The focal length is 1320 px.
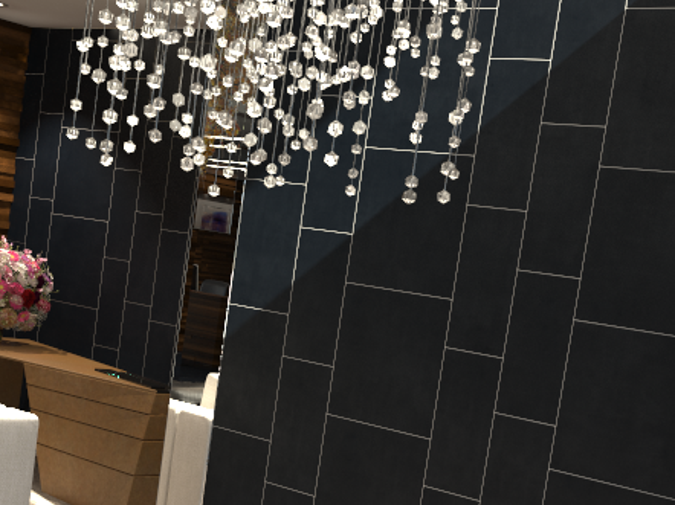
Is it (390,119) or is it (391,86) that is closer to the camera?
(391,86)

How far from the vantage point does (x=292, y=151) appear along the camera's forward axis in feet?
19.0

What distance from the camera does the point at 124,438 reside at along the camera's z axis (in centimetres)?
703

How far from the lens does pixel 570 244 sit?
15.9 feet

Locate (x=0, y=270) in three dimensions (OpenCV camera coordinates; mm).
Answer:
(-2026, 124, 8077)

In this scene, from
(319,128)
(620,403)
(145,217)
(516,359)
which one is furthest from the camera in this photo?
(145,217)

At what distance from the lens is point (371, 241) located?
546 cm

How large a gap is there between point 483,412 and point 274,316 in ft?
3.85

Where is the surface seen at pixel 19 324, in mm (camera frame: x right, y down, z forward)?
(-1945, 450, 8150)

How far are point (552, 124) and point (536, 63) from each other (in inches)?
9.7

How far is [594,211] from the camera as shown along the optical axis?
15.7ft

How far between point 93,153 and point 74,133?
451 centimetres

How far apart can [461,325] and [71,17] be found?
435 centimetres

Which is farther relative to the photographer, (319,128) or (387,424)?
(319,128)

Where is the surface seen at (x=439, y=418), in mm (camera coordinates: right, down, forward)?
(400, 655, 5142)

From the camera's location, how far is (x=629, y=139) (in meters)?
4.74

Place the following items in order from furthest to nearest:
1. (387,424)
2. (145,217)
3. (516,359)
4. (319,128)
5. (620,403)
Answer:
(145,217) > (319,128) > (387,424) > (516,359) > (620,403)

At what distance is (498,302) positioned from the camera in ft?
16.5

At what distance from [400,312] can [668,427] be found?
4.14 ft

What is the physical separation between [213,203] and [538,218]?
68.2 inches

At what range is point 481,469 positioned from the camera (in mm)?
4987

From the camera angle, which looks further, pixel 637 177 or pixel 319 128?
pixel 319 128

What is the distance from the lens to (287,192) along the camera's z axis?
19.0 feet
